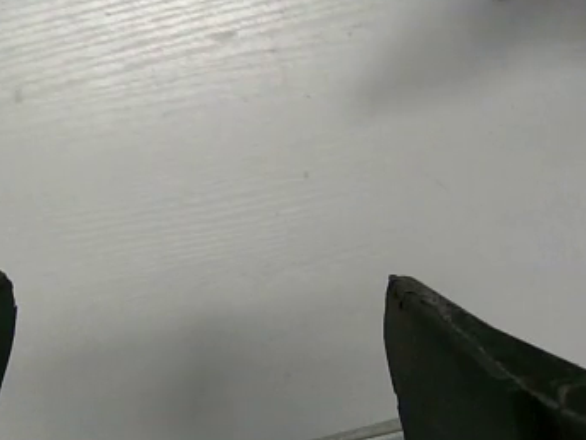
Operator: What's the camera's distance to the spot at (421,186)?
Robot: Estimated at 34.5 centimeters.
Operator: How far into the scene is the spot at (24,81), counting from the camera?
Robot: Roughly 30.8 centimeters from the viewpoint.
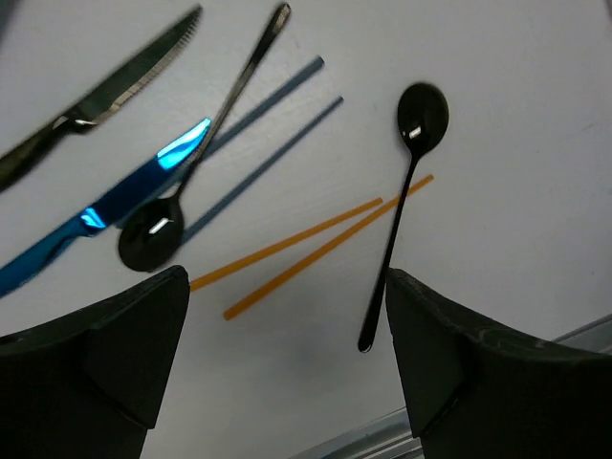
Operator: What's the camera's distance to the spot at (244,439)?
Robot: Estimated at 29.9 centimeters.
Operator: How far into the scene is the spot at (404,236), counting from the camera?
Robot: Roughly 28.8 centimeters from the viewpoint.
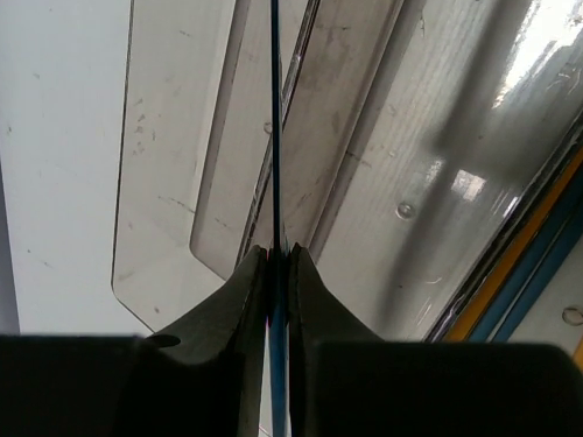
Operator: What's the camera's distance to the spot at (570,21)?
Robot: Estimated at 14.4 centimeters.
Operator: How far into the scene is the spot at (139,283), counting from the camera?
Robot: Roughly 27.1 centimeters from the viewpoint.
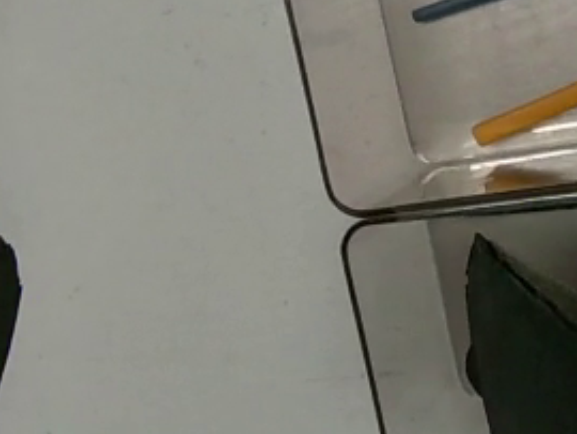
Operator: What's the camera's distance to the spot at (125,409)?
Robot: Estimated at 35.9 centimeters.
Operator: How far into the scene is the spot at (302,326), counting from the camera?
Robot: Roughly 30.6 centimeters from the viewpoint.
